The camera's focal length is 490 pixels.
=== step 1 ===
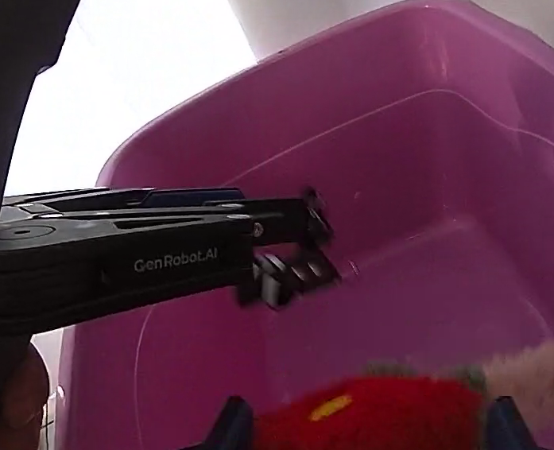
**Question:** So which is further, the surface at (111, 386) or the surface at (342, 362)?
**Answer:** Out of the surface at (111, 386) and the surface at (342, 362), the one further from the camera is the surface at (342, 362).

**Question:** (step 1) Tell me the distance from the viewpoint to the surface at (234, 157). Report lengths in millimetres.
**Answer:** From where the picture was taken, the surface at (234, 157) is about 313 mm away.

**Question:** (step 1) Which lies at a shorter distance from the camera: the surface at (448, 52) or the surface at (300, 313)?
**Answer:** In the comparison between the surface at (448, 52) and the surface at (300, 313), the closer to the camera is the surface at (448, 52).

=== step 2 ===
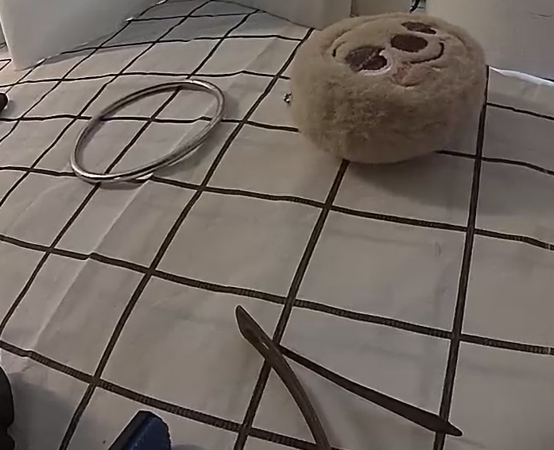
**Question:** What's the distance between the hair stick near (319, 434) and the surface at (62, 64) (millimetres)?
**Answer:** The straight-line distance between the hair stick near (319, 434) and the surface at (62, 64) is 282 mm.

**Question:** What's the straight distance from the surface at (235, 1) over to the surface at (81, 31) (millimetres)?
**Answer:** The vector from the surface at (235, 1) to the surface at (81, 31) has a length of 106 mm.

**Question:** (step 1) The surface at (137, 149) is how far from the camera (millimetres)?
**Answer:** The surface at (137, 149) appears at a camera distance of 299 mm.

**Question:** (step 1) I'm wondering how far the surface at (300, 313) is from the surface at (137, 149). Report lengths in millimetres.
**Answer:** Going straight from the surface at (137, 149) to the surface at (300, 313) covers 180 mm.

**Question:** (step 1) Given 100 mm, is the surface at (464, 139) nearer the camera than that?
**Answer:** no

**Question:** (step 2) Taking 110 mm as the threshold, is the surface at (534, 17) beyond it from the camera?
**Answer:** yes

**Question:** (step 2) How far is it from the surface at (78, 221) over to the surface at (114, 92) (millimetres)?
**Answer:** The distance from the surface at (78, 221) to the surface at (114, 92) is 94 mm.

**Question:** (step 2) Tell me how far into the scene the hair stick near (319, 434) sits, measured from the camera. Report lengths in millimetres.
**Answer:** The camera sees the hair stick near (319, 434) at a depth of 108 mm.

